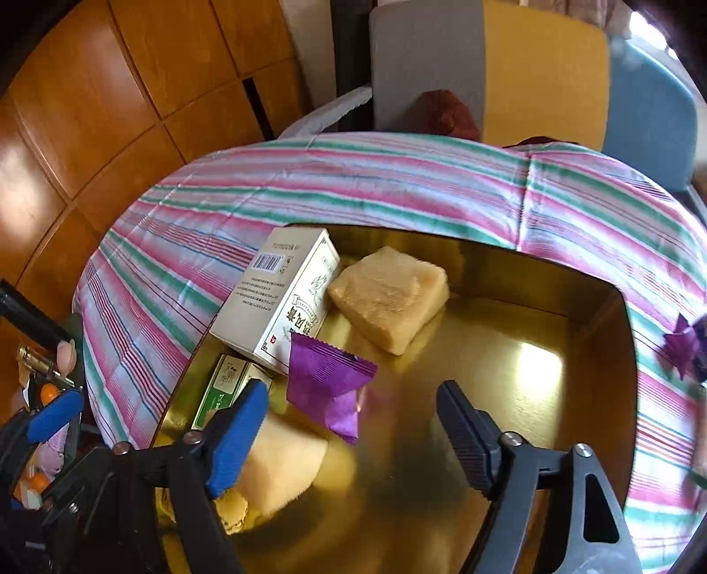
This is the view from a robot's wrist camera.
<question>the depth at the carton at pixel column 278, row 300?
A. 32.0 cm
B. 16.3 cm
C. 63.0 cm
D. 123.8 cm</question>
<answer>B</answer>
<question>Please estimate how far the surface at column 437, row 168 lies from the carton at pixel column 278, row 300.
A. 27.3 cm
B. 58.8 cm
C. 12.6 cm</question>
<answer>A</answer>
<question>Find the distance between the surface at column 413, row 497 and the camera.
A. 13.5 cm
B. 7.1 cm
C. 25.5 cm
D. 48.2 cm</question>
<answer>A</answer>
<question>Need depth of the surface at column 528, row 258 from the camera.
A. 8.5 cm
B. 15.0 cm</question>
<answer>B</answer>
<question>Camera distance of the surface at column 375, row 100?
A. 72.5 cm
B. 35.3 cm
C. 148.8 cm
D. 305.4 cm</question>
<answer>A</answer>
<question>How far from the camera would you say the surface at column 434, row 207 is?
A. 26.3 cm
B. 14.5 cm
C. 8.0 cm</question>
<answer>A</answer>
